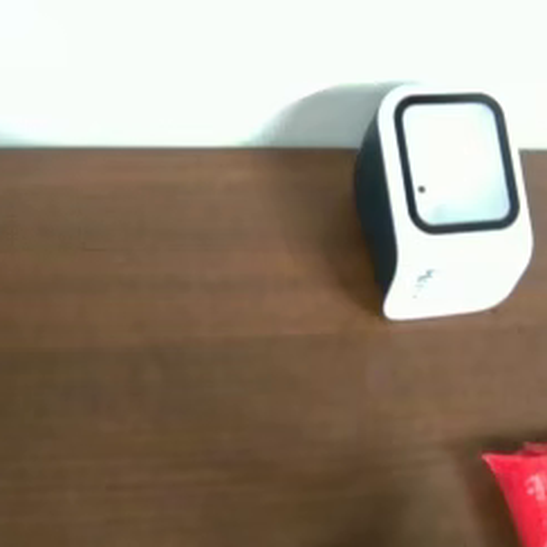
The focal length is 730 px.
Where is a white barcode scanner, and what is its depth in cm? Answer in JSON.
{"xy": [440, 198], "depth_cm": 44.1}
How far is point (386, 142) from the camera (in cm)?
44.2
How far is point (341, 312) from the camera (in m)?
0.480
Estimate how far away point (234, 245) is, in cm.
48.9
